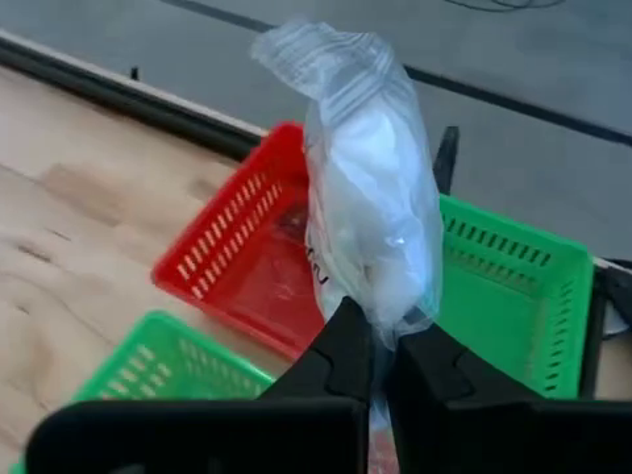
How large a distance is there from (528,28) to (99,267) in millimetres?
2349

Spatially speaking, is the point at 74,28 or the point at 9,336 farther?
the point at 74,28

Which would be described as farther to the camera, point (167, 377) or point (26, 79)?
point (26, 79)

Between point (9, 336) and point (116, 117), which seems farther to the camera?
point (116, 117)

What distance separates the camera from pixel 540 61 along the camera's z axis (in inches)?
74.36

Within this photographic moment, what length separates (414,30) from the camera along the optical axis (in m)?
2.024

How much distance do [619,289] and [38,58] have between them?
54.1 cm

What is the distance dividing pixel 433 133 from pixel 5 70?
1423 millimetres

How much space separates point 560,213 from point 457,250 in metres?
1.321

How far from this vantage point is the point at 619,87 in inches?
70.19

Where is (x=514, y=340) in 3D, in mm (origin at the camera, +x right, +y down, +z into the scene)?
(129, 68, 273)

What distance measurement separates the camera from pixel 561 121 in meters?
1.658

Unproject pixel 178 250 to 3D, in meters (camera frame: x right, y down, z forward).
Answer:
(-0.080, 0.008, 0.254)

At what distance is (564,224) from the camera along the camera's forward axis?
1.376 meters

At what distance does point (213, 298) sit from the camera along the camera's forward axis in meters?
0.295

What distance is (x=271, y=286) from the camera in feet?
0.991

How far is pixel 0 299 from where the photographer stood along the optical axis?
0.299 meters
